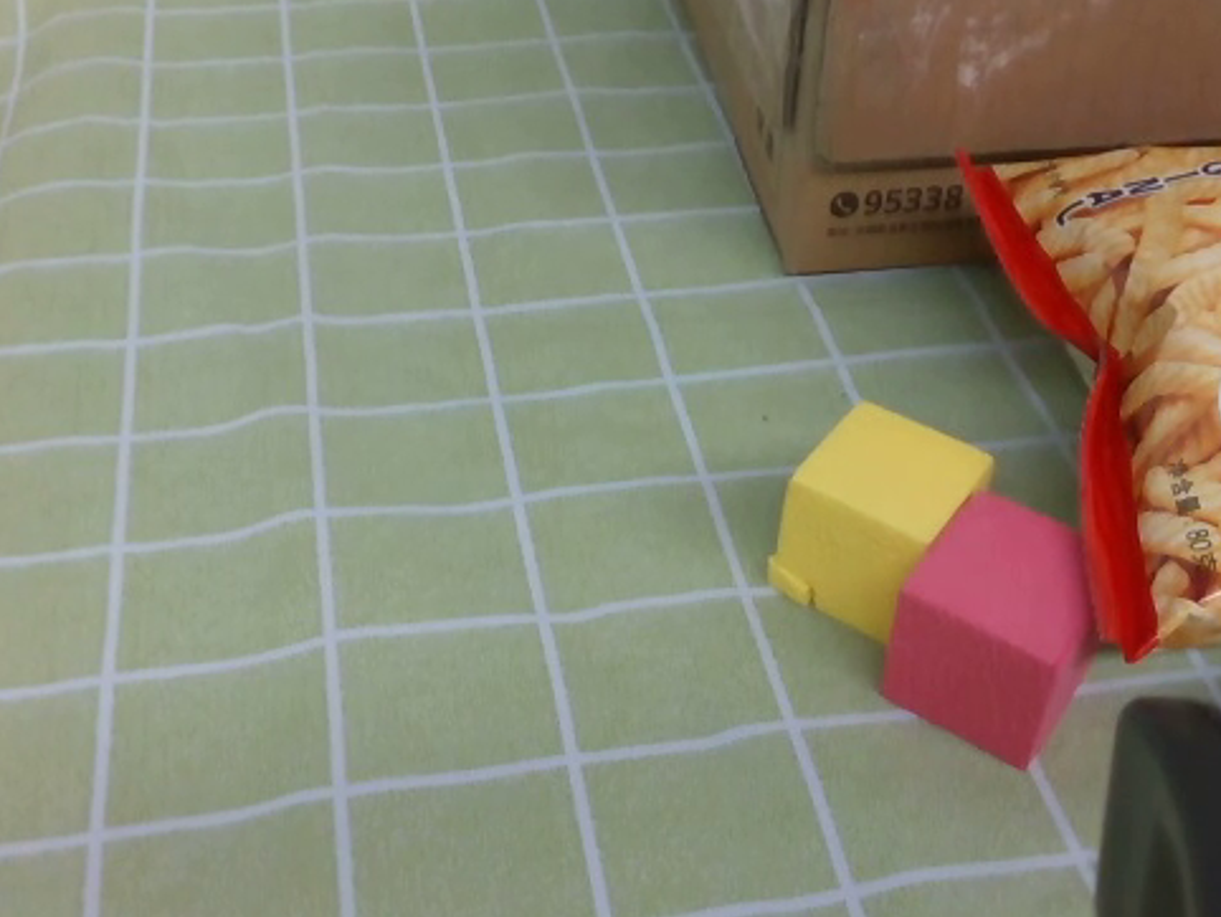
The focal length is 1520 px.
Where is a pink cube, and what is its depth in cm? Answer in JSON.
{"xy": [991, 639], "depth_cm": 31.8}
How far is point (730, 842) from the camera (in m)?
0.32
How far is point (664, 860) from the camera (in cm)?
31.6
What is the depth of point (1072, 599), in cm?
32.3
